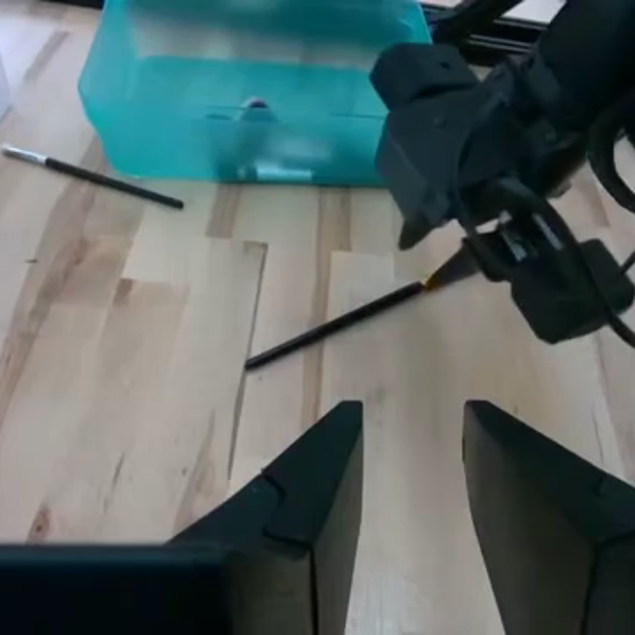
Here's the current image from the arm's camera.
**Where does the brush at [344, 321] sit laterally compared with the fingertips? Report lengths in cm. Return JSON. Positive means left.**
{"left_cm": 2.4}

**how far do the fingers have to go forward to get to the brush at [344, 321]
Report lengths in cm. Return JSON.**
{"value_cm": 24.3}

